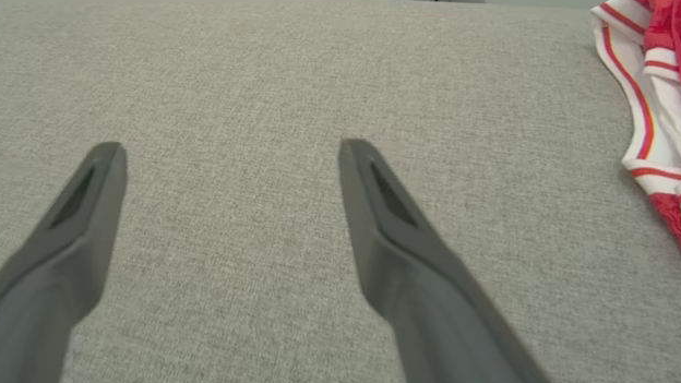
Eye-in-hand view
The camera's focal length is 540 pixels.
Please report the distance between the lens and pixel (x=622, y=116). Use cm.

Approximately 30.6 cm.

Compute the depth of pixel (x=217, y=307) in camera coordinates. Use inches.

8.4 in from the camera.

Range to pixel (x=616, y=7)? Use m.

I'd say 0.340 m.

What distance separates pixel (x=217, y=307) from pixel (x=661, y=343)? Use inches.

Close to 6.0 in.

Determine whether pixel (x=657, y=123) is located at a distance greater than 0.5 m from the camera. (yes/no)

No

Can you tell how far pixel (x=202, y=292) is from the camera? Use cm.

21.6 cm from the camera.

